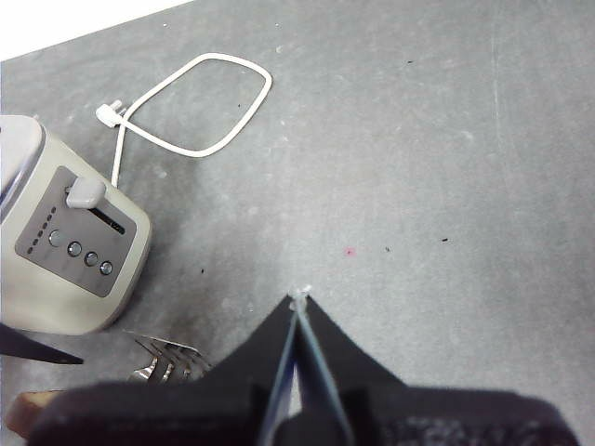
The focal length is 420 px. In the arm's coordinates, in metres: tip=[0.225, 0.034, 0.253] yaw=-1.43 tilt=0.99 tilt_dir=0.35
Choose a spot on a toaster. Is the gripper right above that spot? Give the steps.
Toaster: pixel (65, 252)
Spot straight below the gripper: (392, 421)
Error right in the picture ≈ -0.247 m
Error up in the picture ≈ 0.121 m
Picture right, in the arm's axes = (cos(yaw), sin(yaw)) = (cos(-1.43), sin(-1.43)) = (0.140, -0.990)
Picture up, in the arm's axes = (-sin(yaw), cos(yaw)) = (0.990, 0.140)
Move = error right × picture right + error up × picture up = -0.247 × (0.140, -0.990) + 0.121 × (0.990, 0.140) = (0.085, 0.261) m
Target = tip + move = (0.225, 0.034) + (0.085, 0.261) = (0.310, 0.295) m
Length of the move = √(0.085² + 0.261²) = 0.274 m
Lined up (within 0.02 m)? 0.274 ≥ 0.02, so no
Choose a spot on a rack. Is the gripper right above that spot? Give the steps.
Rack: pixel (168, 357)
Spot straight below the gripper: (392, 421)
Error right in the picture ≈ -0.204 m
Error up in the picture ≈ 0.061 m
Picture right, in the arm's axes = (cos(yaw), sin(yaw)) = (cos(-1.43), sin(-1.43)) = (0.140, -0.990)
Picture up, in the arm's axes = (-sin(yaw), cos(yaw)) = (0.990, 0.140)
Move = error right × picture right + error up × picture up = -0.204 × (0.140, -0.990) + 0.061 × (0.990, 0.140) = (0.032, 0.210) m
Target = tip + move = (0.225, 0.034) + (0.032, 0.210) = (0.257, 0.244) m
Length of the move = √(0.032² + 0.210²) = 0.212 m
Lined up (within 0.02 m)? 0.212 ≥ 0.02, so no
